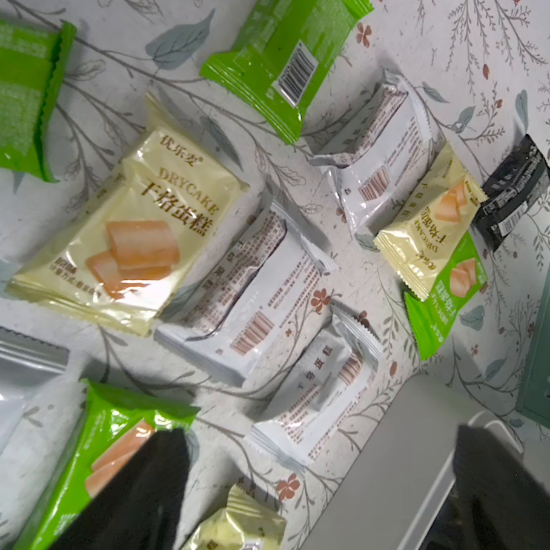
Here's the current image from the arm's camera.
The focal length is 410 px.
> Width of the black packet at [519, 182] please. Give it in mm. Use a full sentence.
The real-world width of the black packet at [519, 182] is close to 36 mm.
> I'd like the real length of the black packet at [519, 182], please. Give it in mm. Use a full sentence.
The real-world length of the black packet at [519, 182] comes to approximately 74 mm.
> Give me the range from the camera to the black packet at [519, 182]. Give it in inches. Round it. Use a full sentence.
In camera coordinates, the black packet at [519, 182] has a depth of 12 in.
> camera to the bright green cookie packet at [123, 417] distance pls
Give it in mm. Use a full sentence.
The bright green cookie packet at [123, 417] is at a depth of 166 mm.
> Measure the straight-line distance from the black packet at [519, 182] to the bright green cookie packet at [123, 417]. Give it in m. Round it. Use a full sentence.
The real-world distance between the black packet at [519, 182] and the bright green cookie packet at [123, 417] is approximately 0.29 m.
